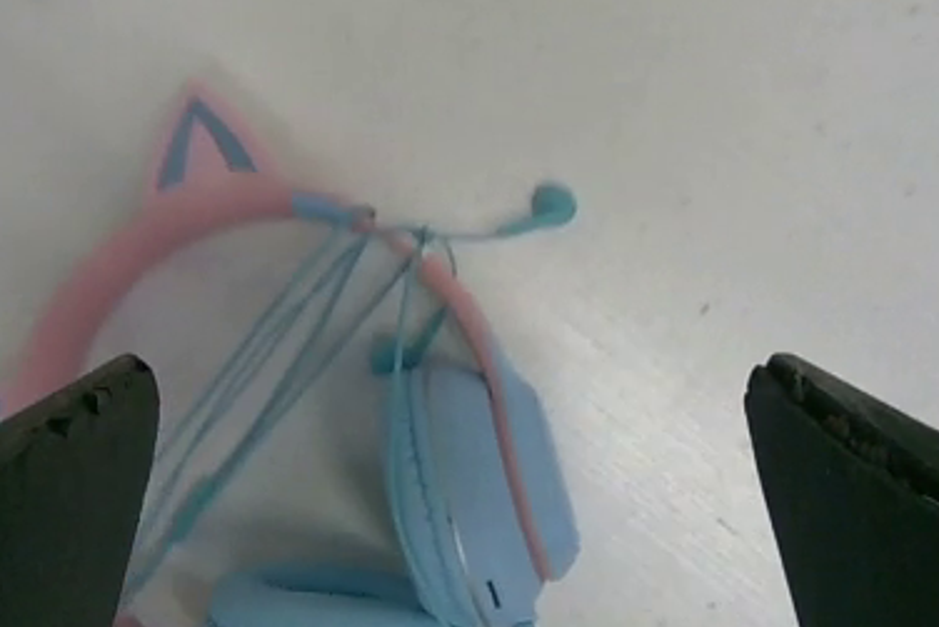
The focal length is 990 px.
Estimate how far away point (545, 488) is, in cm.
33.3
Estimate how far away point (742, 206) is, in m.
0.37
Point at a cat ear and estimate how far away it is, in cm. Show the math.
Location: (211, 143)
Endpoints: (194, 86), (212, 179)
Span in the image = √((212 - 194)² + (179 - 86)²) = 95 px
Real span ≈ 3.6 cm
Distance from the camera = focal length × real span / span in the image = 990 × 3.6 / 95 = 37.5 cm
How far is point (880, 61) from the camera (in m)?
0.38
